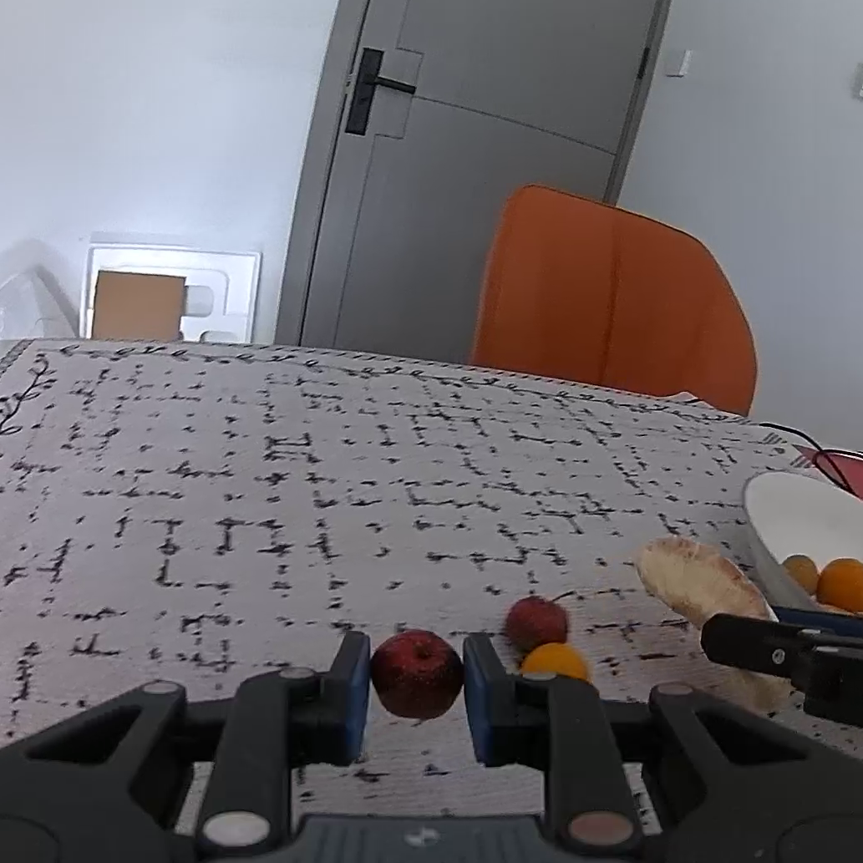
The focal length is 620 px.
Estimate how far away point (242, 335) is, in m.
1.600
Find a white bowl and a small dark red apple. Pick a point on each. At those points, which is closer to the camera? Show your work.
White bowl: pixel (794, 513), depth ≈ 36.0 cm
Small dark red apple: pixel (535, 622), depth ≈ 23.3 cm
Depths: 23.3 < 36.0
Closer: small dark red apple
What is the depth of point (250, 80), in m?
1.251
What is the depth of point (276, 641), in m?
0.213
